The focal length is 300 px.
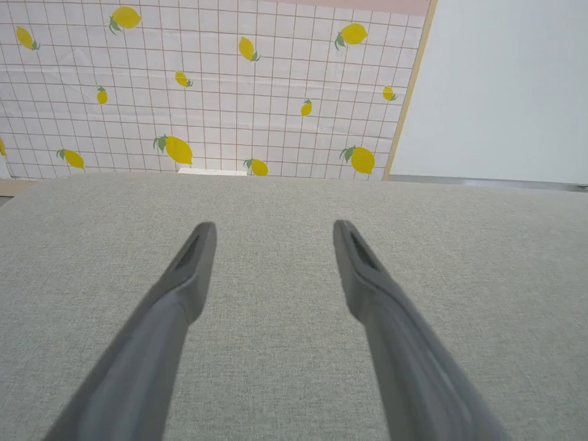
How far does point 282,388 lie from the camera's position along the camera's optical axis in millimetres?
188

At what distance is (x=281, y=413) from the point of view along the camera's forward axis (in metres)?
0.18

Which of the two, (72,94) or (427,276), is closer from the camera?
(427,276)

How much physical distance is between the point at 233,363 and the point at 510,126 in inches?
53.49

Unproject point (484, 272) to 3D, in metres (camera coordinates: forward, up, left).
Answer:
(0.297, -0.048, -0.178)

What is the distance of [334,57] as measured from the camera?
805mm

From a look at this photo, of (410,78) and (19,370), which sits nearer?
(19,370)

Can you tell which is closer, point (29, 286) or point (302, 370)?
point (302, 370)

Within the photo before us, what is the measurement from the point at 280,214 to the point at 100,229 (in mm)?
197

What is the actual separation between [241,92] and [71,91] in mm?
486

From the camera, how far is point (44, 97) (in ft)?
2.51

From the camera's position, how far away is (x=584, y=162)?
1292 mm

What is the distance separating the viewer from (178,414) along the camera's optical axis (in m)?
0.17

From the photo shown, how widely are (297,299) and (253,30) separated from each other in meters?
0.76

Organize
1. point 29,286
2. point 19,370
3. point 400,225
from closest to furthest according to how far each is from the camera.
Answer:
1. point 19,370
2. point 29,286
3. point 400,225

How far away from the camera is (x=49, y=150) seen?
0.86 metres

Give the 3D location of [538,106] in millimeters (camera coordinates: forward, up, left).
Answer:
(1130, 417, -889)

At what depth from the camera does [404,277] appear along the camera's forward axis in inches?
10.92

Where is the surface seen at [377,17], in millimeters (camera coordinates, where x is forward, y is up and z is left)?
(764, 524, -216)

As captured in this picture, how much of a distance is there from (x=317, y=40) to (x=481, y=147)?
2.633 ft

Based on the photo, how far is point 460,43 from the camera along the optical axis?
98.0 cm

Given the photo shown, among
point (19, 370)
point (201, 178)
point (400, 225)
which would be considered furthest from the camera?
point (201, 178)

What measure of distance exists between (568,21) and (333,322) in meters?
1.35
